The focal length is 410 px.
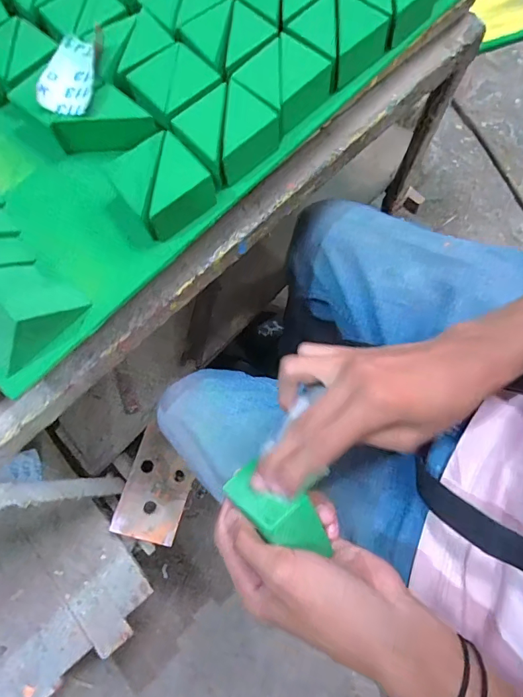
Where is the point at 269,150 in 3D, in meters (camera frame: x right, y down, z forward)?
(0.006, -0.161, 0.332)

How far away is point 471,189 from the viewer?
1071mm

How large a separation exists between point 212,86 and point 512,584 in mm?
424

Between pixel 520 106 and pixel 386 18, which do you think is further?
pixel 520 106

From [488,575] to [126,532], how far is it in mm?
452

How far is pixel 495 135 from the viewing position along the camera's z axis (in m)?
1.124

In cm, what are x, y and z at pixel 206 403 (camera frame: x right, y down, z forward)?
(-5.5, 5.5, 40.3)

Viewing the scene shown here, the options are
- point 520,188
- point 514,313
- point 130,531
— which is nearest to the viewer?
point 514,313

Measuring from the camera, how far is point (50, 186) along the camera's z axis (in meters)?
0.346

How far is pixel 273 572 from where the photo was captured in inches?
8.80

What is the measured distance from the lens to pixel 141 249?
31.9cm

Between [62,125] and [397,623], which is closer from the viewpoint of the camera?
[397,623]

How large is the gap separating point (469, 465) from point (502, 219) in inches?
37.73

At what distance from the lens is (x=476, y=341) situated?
265 mm

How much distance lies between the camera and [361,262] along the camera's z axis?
422 millimetres

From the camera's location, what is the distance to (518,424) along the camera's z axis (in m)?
0.315

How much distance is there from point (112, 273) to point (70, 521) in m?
0.454

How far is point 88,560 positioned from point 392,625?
1.661 ft

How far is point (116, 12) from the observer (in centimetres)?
35.7

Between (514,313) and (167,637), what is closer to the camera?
(514,313)

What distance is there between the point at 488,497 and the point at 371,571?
0.124 meters

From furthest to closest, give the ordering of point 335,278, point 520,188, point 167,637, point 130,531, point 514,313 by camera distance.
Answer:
1. point 520,188
2. point 167,637
3. point 130,531
4. point 335,278
5. point 514,313

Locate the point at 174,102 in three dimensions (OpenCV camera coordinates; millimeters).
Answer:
(-69, -194, 322)
